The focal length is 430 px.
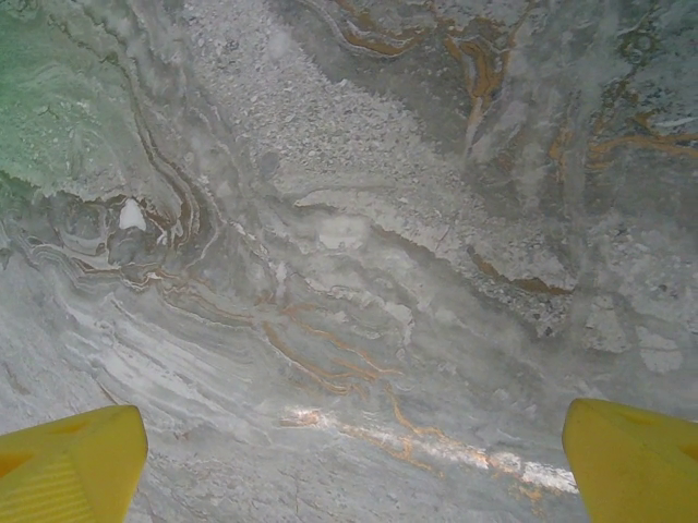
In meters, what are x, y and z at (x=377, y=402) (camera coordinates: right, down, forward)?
(0.012, 0.062, 0.186)

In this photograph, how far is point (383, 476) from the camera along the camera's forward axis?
7.38 inches

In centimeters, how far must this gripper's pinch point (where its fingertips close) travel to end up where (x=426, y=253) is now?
9.4

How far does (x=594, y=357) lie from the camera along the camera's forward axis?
0.494ft

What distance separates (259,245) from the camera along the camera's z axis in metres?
0.21

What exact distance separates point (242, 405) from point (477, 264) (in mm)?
138

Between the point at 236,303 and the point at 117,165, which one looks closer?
the point at 236,303

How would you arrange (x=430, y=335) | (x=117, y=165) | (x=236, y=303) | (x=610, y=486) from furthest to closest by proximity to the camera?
(x=117, y=165) > (x=236, y=303) > (x=430, y=335) > (x=610, y=486)

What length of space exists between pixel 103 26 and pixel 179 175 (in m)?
0.10

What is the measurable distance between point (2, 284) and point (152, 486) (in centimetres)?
18.2

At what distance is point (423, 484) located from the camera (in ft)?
0.59

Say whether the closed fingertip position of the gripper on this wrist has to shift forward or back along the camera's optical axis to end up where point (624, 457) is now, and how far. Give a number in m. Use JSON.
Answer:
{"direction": "back", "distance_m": 0.018}

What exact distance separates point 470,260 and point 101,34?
0.24 m

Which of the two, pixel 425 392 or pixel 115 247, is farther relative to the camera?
pixel 115 247

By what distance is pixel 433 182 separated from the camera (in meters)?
0.17

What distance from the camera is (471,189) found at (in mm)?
164

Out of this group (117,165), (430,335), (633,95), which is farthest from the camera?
(117,165)

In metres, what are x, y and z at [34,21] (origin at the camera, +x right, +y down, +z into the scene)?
(-0.200, -0.152, 0.267)

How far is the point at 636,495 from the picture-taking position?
73mm

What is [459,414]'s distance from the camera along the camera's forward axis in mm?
172

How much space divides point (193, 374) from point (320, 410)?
3.06 inches

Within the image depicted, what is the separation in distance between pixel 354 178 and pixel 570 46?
0.303 feet

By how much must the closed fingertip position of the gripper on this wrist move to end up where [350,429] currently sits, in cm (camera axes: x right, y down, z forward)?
(-0.1, 4.1, 9.9)

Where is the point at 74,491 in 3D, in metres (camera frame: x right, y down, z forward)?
(-0.047, 0.039, 0.072)

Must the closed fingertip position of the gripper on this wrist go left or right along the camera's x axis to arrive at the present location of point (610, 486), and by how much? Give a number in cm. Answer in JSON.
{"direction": "right", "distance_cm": 4.8}

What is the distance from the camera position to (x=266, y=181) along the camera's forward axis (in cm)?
20.3

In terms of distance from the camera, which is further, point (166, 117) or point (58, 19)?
point (58, 19)
